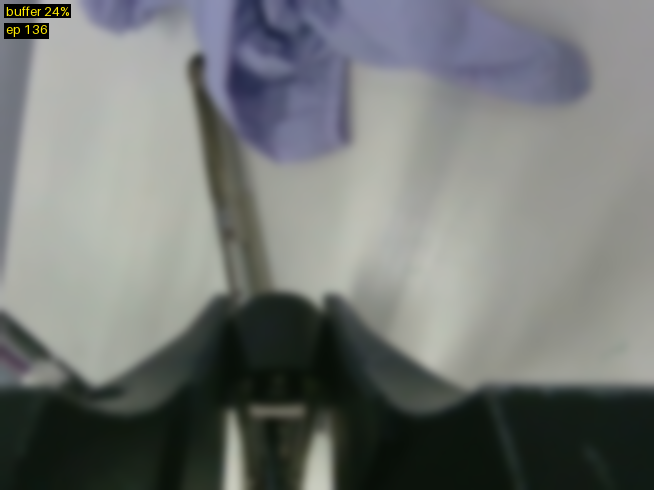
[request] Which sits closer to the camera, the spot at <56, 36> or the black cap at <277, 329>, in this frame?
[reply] the black cap at <277, 329>
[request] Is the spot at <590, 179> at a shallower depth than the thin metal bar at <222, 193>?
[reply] yes
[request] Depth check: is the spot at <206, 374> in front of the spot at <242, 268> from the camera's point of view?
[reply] yes
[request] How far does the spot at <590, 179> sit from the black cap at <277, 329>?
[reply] 27.1 cm
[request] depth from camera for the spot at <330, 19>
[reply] 34.8 cm
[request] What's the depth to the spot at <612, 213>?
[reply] 31.2 cm
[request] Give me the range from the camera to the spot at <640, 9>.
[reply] 30.1 cm
